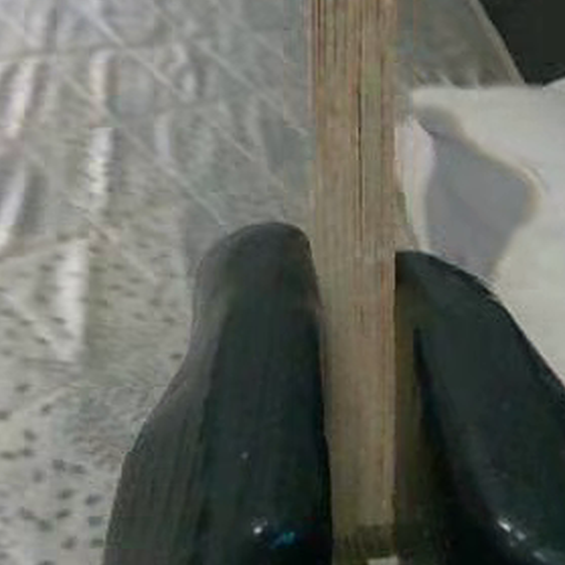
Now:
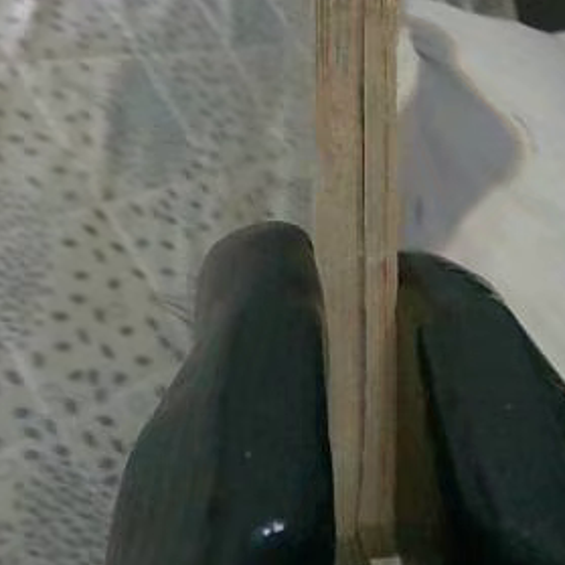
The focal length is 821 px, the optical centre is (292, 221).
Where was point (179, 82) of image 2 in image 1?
[235, 210]
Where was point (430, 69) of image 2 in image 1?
[442, 144]
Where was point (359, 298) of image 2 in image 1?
moved
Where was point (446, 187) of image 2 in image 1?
[480, 238]
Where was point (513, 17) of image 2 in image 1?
[518, 79]
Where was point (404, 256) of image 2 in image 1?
on the gripper
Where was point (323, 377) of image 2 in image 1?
on the gripper
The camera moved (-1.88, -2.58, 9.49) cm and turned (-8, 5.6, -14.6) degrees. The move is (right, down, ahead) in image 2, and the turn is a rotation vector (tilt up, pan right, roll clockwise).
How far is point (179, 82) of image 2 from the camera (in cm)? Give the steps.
Same point in image 1: (235, 210)
Lens distortion: small
Without the rotation = (235, 210) rotated by (8, -5.6, 14.6) degrees = (173, 70)
Shift in y = 70 - 82 = -12 px
Pixels from centre = 70 - 221 = -151 px
Depth = (focal length * move down - pixels from centre * move ahead) / shift = (821 * (-2.58) - (-151) * 9.49) / (-12) = (-2118.18 - (-1432.99)) / (-12) = -685.19 / (-12) = 57.1 cm
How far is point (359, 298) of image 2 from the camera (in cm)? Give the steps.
Same point in image 1: it moved, so can't triangulate
Depth by eye ≈ 8.6 cm
